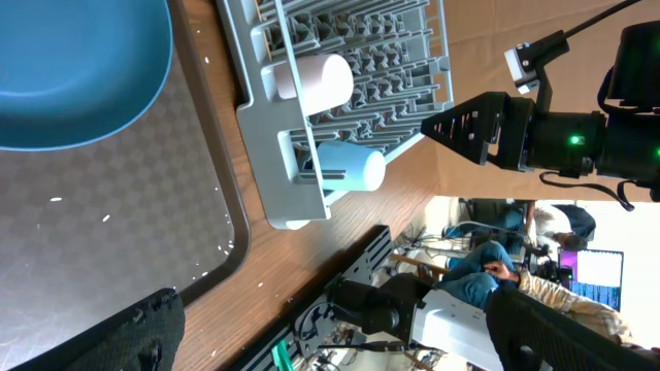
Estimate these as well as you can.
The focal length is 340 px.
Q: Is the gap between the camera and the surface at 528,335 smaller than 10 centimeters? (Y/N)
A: Y.
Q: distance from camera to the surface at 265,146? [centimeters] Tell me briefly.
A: The surface at 265,146 lies at roughly 39.5 centimeters from the camera.
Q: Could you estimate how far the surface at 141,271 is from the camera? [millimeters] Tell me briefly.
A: Measured from the camera, the surface at 141,271 is 317 millimeters away.
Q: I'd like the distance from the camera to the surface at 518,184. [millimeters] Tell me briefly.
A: The estimated depth of the surface at 518,184 from the camera is 846 millimeters.
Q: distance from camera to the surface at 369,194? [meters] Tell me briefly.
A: The z-distance from the camera to the surface at 369,194 is 0.653 meters.
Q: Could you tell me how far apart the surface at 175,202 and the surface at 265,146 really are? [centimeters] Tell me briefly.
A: The estimated distance from the surface at 265,146 to the surface at 175,202 is 11.6 centimeters.
